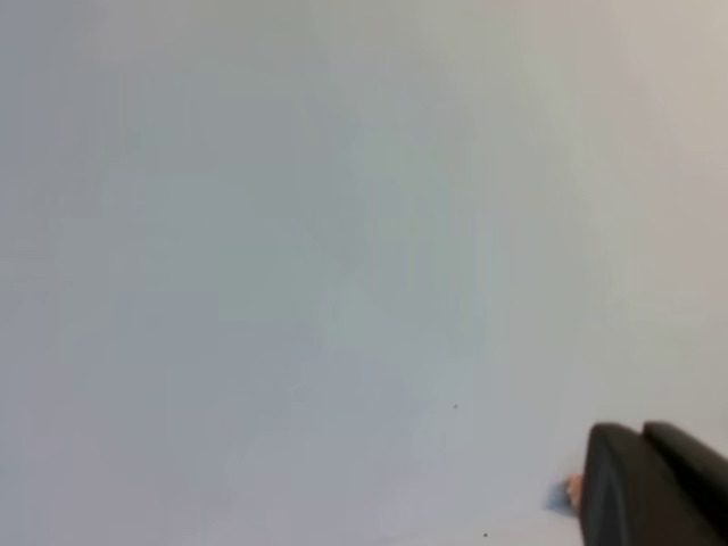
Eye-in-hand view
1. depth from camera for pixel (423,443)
I'd estimate 58.7 cm.
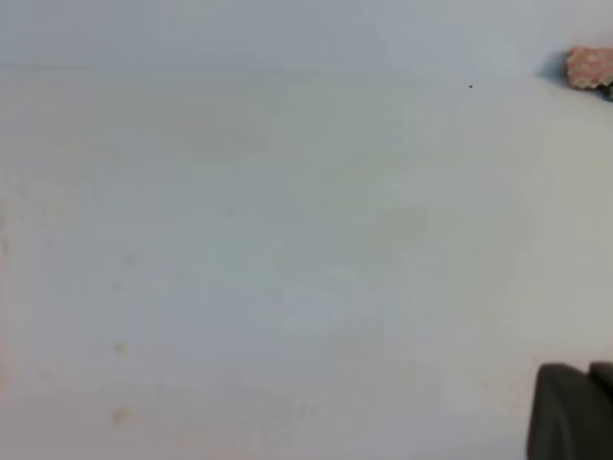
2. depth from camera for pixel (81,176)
I'd estimate 44.5 cm.
